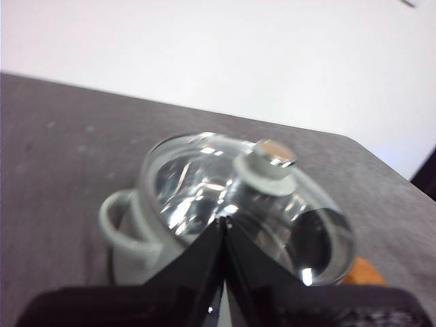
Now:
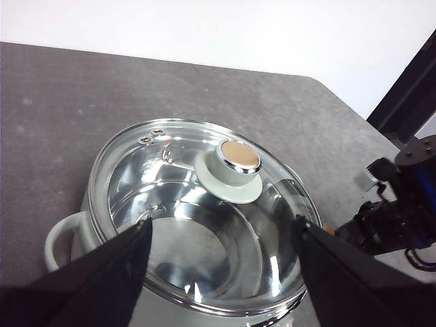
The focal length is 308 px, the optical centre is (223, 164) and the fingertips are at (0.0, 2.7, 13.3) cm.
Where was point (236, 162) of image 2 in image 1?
[275, 155]
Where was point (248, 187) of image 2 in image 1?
[282, 183]
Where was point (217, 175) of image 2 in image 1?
[256, 169]
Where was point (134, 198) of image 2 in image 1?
[175, 206]
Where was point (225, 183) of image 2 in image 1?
[263, 178]
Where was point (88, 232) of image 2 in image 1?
[140, 214]
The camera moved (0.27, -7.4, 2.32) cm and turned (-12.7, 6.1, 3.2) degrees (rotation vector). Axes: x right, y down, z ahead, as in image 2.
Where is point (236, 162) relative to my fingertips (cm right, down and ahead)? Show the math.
Match in image 1: (275, 155)
Lens distortion: small
Without the rotation = (275, 155) rotated by (12.7, -6.1, -3.2) degrees = (240, 84)
Parallax in y = 84 - 162 = -78 px
Pixels from centre = 84 - 164 = -80 px
Depth = (focal length * move down - pixels from centre * move ahead) / parallax = (308 * (-7.4) - (-80) * 2.32) / (-78) = (-2279.2 - (-185.6)) / (-78) = -2093.6 / (-78) = 26.8 cm
Right of the camera = (x - centre x) * depth / focal length = (236 - 223) * 26.8 / 308 = 1.1 cm
Down from the camera = (y - centre y) * depth / focal length = (162 - 164) * 26.8 / 308 = -0.2 cm
From the fingertips = (right, down, depth) - fingertips = (1.1, -0.2, 26.8) - (0.0, 2.7, 13.3) = (1.1, -2.9, 13.5) cm
Would closing now pinch that exact spot? no
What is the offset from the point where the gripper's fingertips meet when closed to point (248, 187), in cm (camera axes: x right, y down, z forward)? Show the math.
Match in image 1: (282, 183)
Lens distortion: small
Without the rotation = (282, 183) rotated by (12.7, -6.1, -3.2) degrees = (248, 112)
Parallax in y = 112 - 187 = -75 px
Pixels from centre = 112 - 164 = -52 px
Depth = (focal length * move down - pixels from centre * move ahead) / parallax = (308 * (-7.4) - (-52) * 2.32) / (-75) = (-2279.2 - (-120.64)) / (-75) = -2158.56 / (-75) = 28.8 cm
Right of the camera = (x - centre x) * depth / focal length = (248 - 223) * 28.8 / 308 = 2.3 cm
Down from the camera = (y - centre y) * depth / focal length = (187 - 164) * 28.8 / 308 = 2.2 cm
From the fingertips = (right, down, depth) - fingertips = (2.3, 2.2, 28.8) - (0.0, 2.7, 13.3) = (2.3, -0.5, 15.5) cm
Would closing now pinch that exact spot? no
